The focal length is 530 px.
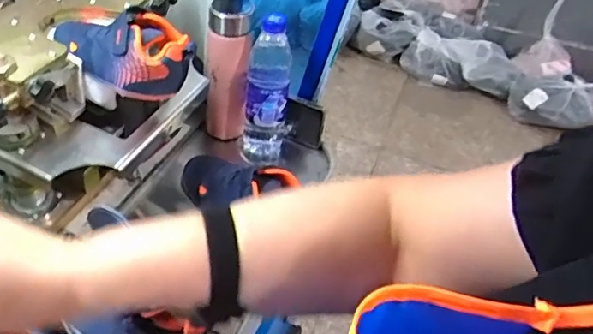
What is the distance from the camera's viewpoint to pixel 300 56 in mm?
2589

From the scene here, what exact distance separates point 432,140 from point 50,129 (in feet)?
5.814

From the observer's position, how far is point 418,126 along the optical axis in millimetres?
2254

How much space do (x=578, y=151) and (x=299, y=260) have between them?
0.557ft

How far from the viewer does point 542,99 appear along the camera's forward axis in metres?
2.300

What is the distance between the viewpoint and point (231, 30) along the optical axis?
2.339 feet

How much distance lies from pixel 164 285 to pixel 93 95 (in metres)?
0.349

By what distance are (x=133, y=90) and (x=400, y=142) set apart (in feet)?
5.326

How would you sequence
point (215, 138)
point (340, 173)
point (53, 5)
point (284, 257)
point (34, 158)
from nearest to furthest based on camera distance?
1. point (284, 257)
2. point (34, 158)
3. point (53, 5)
4. point (215, 138)
5. point (340, 173)

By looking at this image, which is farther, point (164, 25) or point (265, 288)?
point (164, 25)

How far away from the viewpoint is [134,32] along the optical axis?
558mm

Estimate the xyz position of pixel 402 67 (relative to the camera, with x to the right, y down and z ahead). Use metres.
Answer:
(0.483, -0.476, 2.591)

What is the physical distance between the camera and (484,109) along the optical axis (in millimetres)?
2360

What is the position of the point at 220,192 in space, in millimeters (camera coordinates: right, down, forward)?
(-106, 34, 724)

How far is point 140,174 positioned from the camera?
0.767 m

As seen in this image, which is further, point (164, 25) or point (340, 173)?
point (340, 173)

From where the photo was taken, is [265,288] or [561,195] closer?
[561,195]

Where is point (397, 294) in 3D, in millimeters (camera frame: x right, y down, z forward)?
(41, 54, 246)

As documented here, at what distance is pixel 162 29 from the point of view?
598mm

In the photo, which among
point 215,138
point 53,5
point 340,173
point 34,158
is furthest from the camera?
point 340,173

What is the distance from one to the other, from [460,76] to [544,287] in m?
2.277

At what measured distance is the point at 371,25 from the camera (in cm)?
258.9

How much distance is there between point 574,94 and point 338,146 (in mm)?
1001
